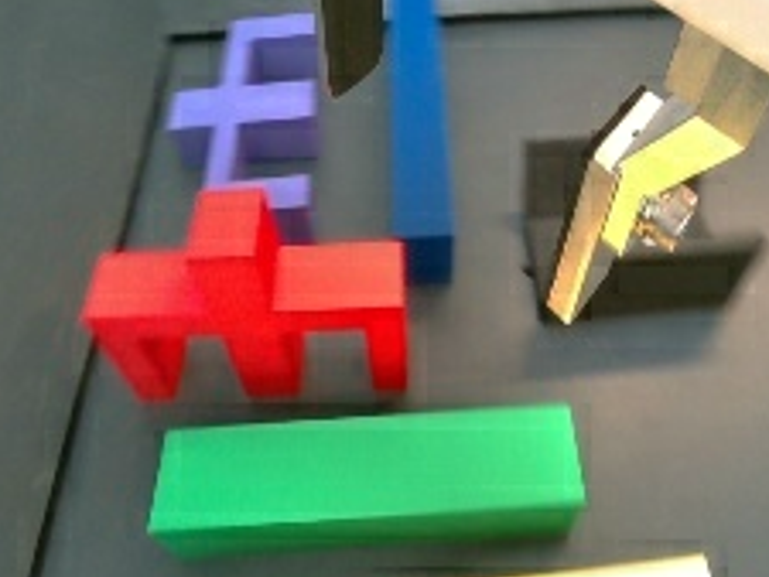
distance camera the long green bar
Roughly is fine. Estimated at 25 cm.
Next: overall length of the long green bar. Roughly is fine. Approximately 20 cm.
